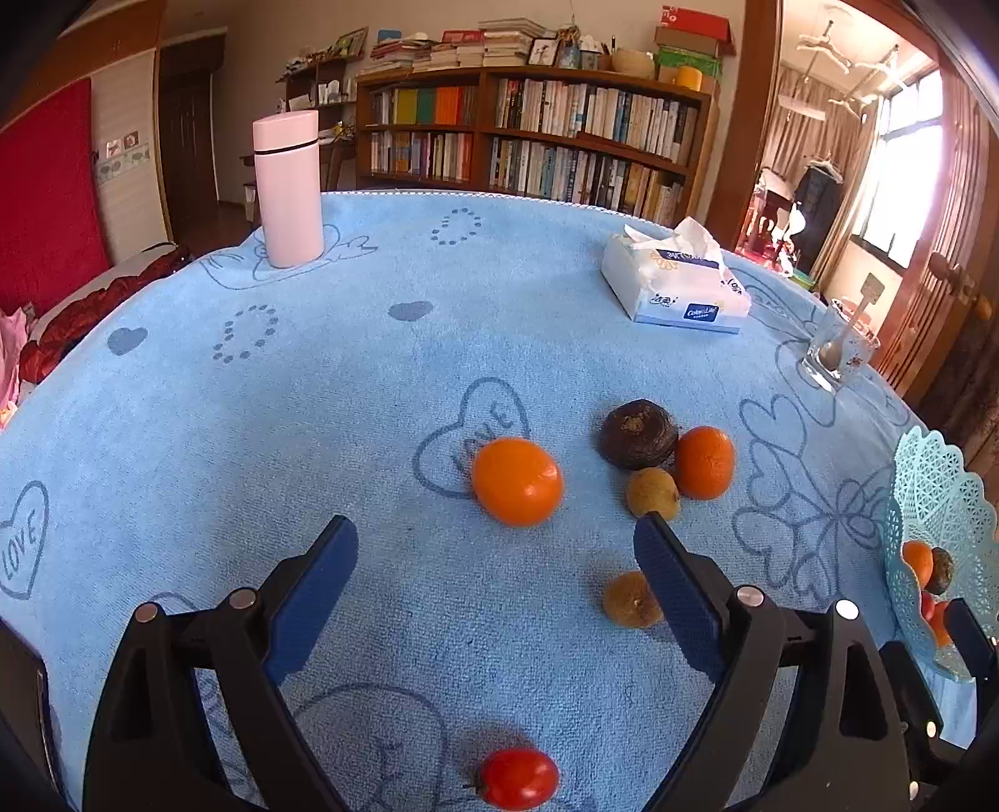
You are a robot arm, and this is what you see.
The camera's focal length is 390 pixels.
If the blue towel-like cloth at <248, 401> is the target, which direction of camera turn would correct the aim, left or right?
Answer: left
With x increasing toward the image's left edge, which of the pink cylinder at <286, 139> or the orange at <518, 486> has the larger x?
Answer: the pink cylinder
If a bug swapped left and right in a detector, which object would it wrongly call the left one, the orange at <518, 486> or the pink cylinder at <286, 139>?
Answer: the orange
